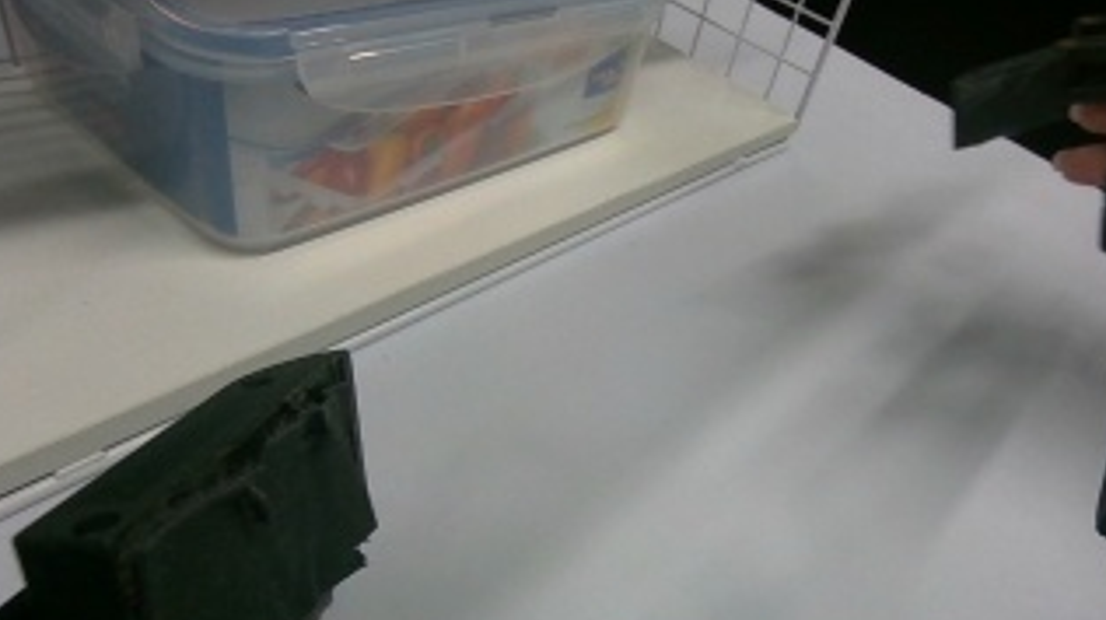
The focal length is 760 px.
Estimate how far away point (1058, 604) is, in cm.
22.5
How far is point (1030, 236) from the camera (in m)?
0.404
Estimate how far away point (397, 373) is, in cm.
22.0
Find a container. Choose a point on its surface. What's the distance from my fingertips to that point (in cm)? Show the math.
Where the fingertips would meet: pixel (726, 408), depth ≈ 11.4 cm
Container: pixel (320, 57), depth ≈ 19.0 cm
Forward = object depth - fingertip depth = 19.0 - 11.4 = 7.6 cm
Right of the fingertips ≈ -9.5 cm
Down from the fingertips ≈ -8.3 cm
Distance = √(forward² + right² + down²) = √(7.6² + (-9.5)² + (-8.3)²) = 14.7 cm
